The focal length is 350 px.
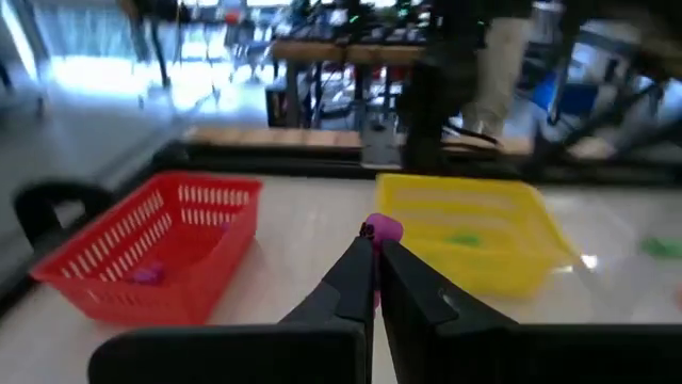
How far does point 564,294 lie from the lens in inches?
11.80

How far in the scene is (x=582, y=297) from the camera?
0.298 metres

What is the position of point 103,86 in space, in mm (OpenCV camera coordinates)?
(-2537, -1146, 3610)

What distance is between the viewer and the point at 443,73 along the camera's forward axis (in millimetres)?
403

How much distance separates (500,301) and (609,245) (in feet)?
0.560

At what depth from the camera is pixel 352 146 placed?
20.81 inches

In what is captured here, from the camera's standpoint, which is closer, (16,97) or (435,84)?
(435,84)

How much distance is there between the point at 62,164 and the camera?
2.222 meters

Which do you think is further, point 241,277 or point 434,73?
point 434,73

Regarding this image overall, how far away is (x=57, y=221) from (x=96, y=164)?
2.284 meters

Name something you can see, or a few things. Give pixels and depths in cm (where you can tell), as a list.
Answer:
- red basket [161, 245]: 33.9 cm
- yellow basket [469, 240]
- small purple trinket [383, 228]: 11.4 cm

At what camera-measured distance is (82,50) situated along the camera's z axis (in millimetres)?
3596

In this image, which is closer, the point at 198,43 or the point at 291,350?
the point at 291,350

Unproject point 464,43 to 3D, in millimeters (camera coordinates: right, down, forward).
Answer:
(137, -174, 393)

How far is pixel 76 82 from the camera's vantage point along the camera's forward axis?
3684 mm

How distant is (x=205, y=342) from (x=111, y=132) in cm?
336.1

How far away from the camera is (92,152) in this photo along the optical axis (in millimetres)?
2409

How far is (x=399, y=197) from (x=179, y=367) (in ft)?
1.121
